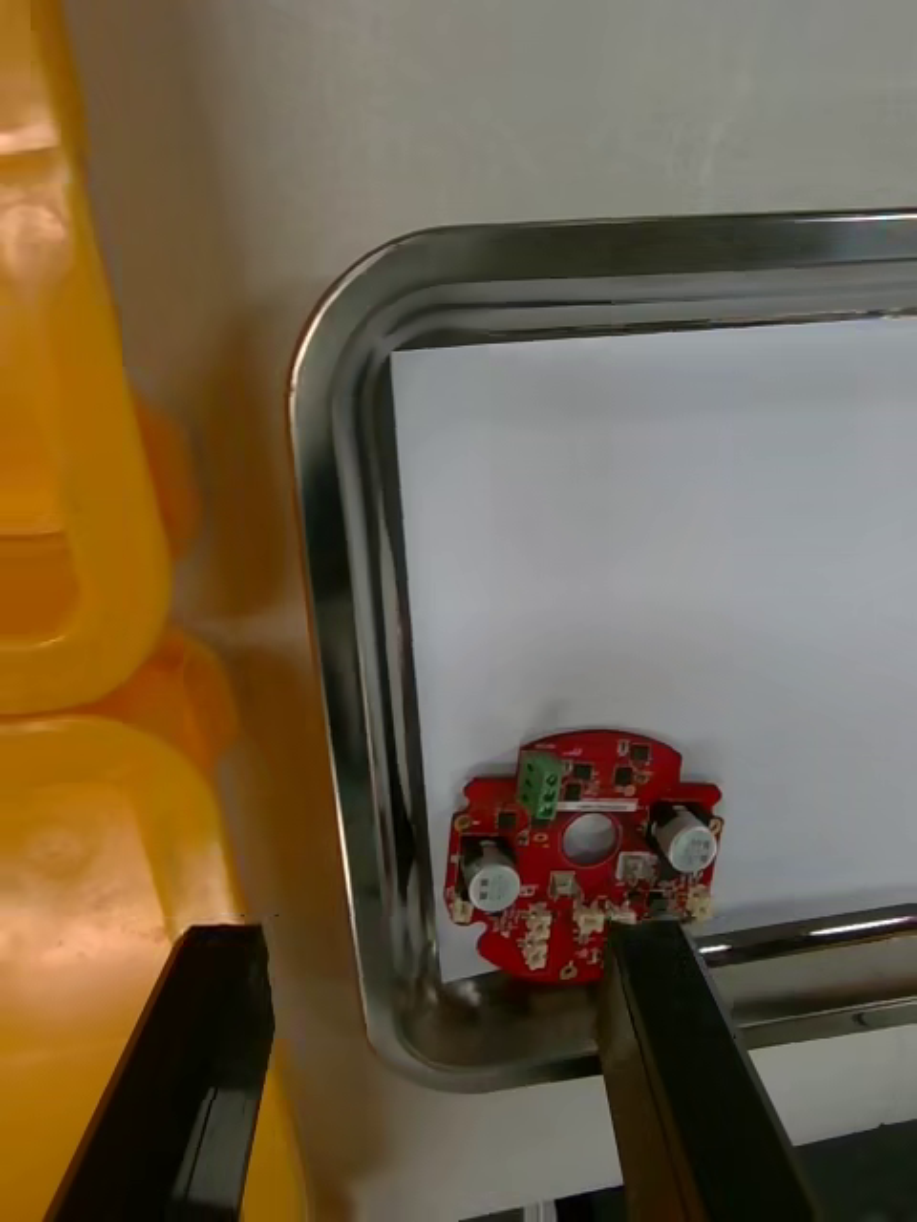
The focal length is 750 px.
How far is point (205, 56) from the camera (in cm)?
16.6
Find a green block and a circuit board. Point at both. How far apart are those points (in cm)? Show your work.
Green block: pixel (539, 778), depth ≈ 23.0 cm
Circuit board: pixel (543, 867), depth ≈ 24.1 cm
Offset across the image ≈ 3.2 cm
Depth offset = 24.1 − 23.0 = 1.1 cm
Distance = √(offset across the image² + depth offset²) = √(3.2² + 1.1²) = 3.4 cm
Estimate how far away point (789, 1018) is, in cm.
24.7
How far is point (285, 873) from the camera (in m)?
0.24
